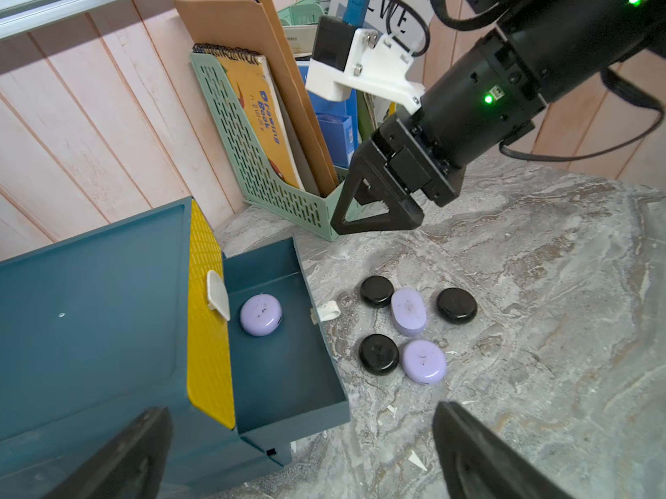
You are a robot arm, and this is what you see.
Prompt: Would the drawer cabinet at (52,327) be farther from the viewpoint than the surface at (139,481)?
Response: yes

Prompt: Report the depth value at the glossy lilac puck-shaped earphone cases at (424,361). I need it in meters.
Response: ~0.337 meters

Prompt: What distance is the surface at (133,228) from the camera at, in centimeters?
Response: ~23.5 centimeters

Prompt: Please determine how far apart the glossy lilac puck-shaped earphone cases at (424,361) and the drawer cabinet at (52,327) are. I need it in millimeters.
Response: ~350 millimeters

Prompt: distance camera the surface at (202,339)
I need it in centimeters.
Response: ~18.0 centimeters

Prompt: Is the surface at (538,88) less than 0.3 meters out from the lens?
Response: yes

